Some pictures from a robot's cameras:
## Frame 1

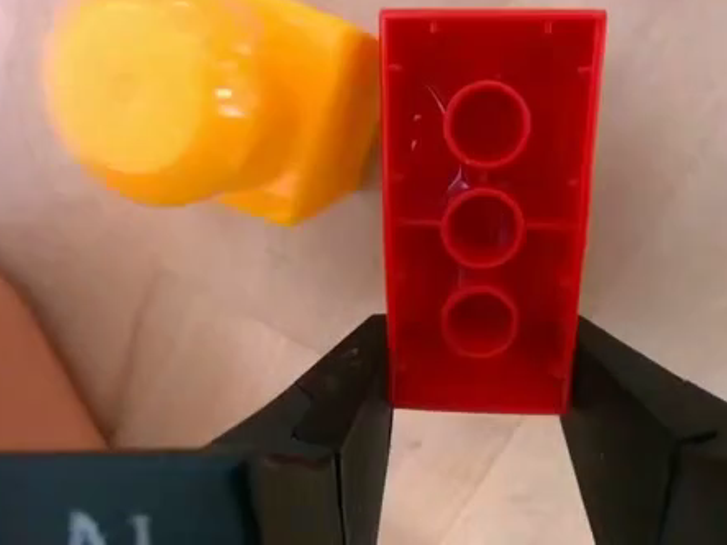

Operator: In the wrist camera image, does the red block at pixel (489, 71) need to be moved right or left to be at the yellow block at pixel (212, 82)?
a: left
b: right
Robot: a: left
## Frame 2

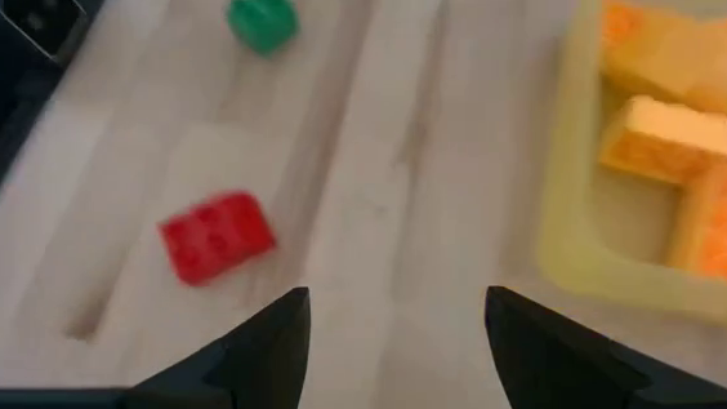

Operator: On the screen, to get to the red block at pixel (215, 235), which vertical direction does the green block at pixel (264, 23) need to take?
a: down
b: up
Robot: a: down
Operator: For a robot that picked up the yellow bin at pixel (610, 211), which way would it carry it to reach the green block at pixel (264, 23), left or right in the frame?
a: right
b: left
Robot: b: left
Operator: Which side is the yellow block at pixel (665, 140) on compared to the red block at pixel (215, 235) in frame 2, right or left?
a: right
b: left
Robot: a: right
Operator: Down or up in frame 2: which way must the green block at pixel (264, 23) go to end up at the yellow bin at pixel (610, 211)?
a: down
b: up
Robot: a: down
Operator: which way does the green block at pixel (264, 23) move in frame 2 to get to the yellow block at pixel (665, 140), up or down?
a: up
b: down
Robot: b: down
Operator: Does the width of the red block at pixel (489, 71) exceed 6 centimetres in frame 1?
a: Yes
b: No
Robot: b: No
